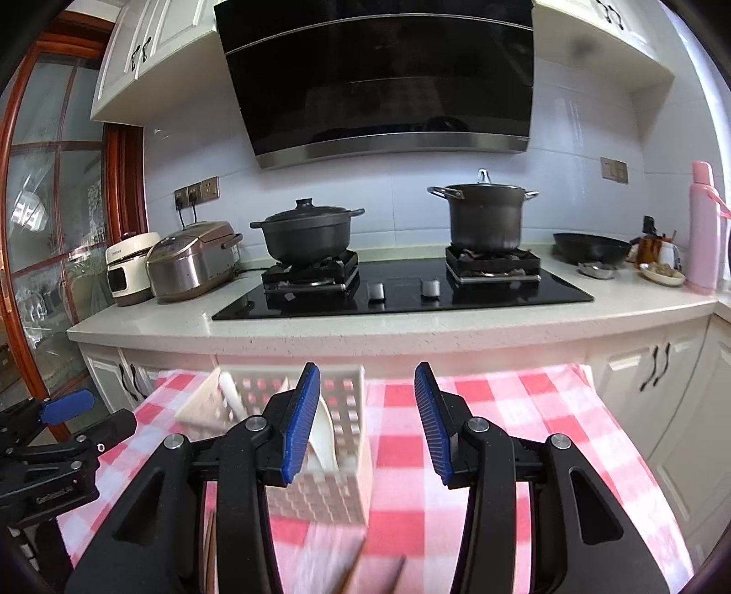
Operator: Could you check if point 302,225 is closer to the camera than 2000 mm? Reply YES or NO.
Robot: YES
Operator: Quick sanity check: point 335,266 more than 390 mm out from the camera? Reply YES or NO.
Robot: YES
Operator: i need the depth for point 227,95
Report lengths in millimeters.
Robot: 811 mm
